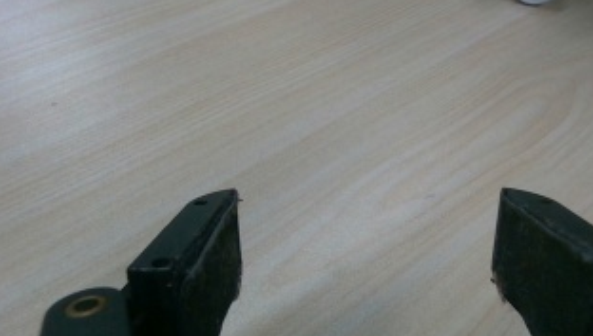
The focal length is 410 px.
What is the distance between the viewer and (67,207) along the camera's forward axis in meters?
0.150

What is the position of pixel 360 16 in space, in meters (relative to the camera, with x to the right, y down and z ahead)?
(0.035, -0.081, 0.222)

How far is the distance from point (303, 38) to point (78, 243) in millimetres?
135

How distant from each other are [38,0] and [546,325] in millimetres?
255

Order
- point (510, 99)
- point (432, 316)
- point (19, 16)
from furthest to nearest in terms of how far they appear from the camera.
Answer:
point (19, 16) → point (510, 99) → point (432, 316)

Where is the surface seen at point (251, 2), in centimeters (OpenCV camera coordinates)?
(-2.3, -8.7, 22.6)

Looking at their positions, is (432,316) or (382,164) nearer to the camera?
(432,316)

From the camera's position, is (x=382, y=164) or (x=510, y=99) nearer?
(x=382, y=164)

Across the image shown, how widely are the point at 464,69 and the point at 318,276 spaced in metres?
0.130

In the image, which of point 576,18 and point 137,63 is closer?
point 137,63

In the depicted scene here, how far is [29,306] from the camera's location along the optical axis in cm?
12.9

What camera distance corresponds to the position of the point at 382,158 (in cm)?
16.5

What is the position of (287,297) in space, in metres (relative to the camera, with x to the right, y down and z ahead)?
(-0.002, 0.041, 0.131)

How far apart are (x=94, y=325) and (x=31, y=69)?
16.8cm

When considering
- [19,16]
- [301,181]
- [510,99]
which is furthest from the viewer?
[19,16]

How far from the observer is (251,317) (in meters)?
0.127

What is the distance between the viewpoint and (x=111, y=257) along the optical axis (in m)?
0.138

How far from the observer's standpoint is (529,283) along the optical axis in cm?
7.8

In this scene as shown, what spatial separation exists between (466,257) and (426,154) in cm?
4.6

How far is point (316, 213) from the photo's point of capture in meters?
0.149

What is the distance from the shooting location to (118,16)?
0.215 m

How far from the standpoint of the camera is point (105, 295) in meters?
0.068

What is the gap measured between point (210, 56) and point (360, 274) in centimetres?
12.4
